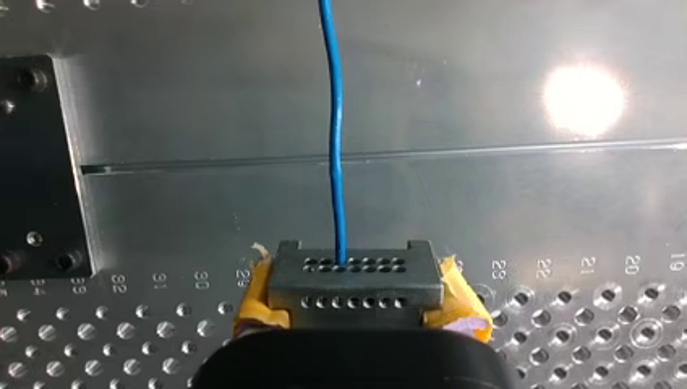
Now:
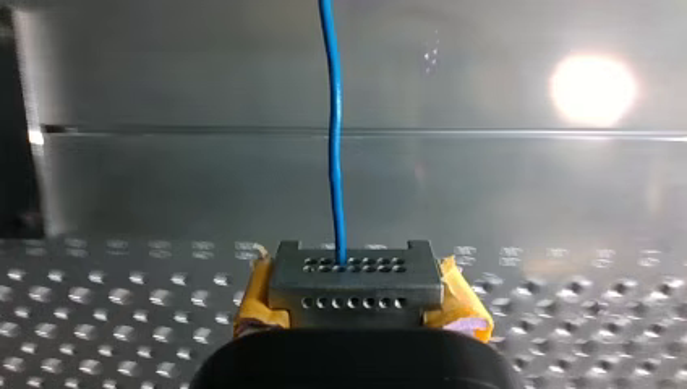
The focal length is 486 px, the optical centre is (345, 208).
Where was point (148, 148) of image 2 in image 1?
[187, 183]
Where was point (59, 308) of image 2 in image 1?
[106, 345]
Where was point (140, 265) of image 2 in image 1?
[181, 296]
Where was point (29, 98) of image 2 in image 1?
[72, 141]
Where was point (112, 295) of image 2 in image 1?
[154, 328]
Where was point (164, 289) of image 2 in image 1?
[205, 319]
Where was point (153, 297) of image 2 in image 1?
[194, 327]
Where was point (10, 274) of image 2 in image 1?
[58, 314]
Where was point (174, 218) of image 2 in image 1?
[213, 248]
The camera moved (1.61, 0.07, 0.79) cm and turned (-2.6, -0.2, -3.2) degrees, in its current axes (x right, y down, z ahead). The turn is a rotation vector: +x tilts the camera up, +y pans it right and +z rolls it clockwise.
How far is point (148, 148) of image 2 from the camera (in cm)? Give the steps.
Same point in image 1: (187, 183)
Lens distortion: small
Corrected for the turn = (187, 183) rotated by (2.6, 0.2, 3.2) degrees = (191, 152)
Shift in x = 191 - 148 = 43 px
Pixels from centre = 191 - 345 = -154 px
Depth = (focal length × move right - pixels from centre × move ahead) / shift = (486 × 1.61 - (-154) × 0.79) / 43 = (782.46 - (-121.66)) / 43 = 904.12 / 43 = 21.0 cm
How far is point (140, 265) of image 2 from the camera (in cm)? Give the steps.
Same point in image 1: (181, 296)
Lens distortion: small
Corrected for the turn = (181, 296) rotated by (2.6, 0.2, 3.2) degrees = (180, 264)
Shift in x = 180 - 140 = 40 px
Pixels from centre = 180 - 345 = -165 px
Depth = (focal length × move right - pixels from centre × move ahead) / shift = (486 × 1.61 - (-165) × 0.79) / 40 = (782.46 - (-130.35)) / 40 = 912.81 / 40 = 22.8 cm
